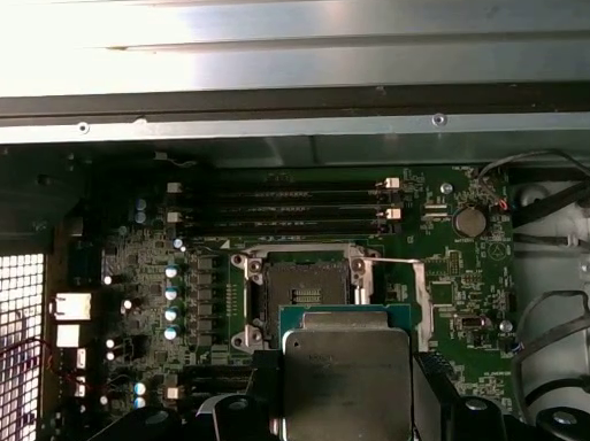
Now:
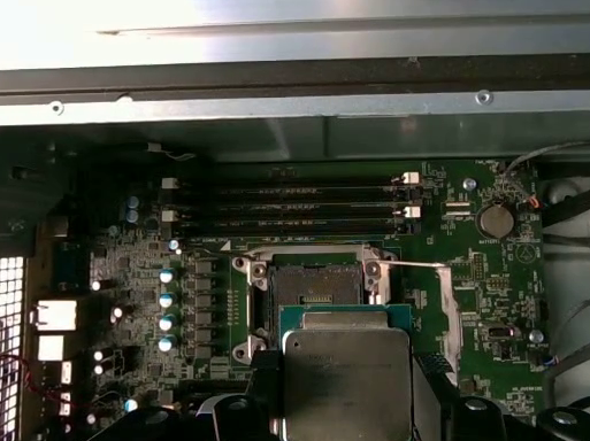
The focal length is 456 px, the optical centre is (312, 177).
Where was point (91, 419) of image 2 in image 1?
[103, 400]
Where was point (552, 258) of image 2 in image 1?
[522, 256]
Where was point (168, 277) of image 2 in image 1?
[173, 272]
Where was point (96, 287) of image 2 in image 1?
[107, 282]
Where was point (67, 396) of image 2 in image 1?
[82, 379]
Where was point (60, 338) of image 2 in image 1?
[76, 327]
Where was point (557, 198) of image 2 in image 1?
[527, 200]
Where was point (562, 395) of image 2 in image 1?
[530, 379]
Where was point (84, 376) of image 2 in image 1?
[97, 362]
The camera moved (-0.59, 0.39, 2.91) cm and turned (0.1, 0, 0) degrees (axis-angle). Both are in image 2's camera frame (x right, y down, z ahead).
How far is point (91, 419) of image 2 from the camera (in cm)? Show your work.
In image 1: (103, 400)
Lens distortion: small
With the camera's turn undone = (103, 400) rotated by (-0.1, 0, 0) degrees = (103, 401)
Disparity in y = 401 - 419 = -18 px
Pixels from centre = 401 - 177 = 224 px
Depth = (focal length * move down - pixels from centre * move ahead) / disparity = (456 * 0.39 - 224 * 2.91) / (-18) = (177.84 - 651.84) / (-18) = -474 / (-18) = 26.3 cm
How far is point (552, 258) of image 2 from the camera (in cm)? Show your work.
In image 1: (522, 256)
Lens distortion: small
With the camera's turn undone = (522, 256) rotated by (-0.1, 0, 0) degrees = (522, 257)
Disparity in x = 522 - 552 = -30 px
Pixels from centre = 522 - 312 = 210 px
Depth = (focal length * move right - pixels from centre * move ahead) / disparity = (456 * (-0.59) - 210 * 2.91) / (-30) = (-269.04 - 611.1) / (-30) = -880.14 / (-30) = 29.3 cm
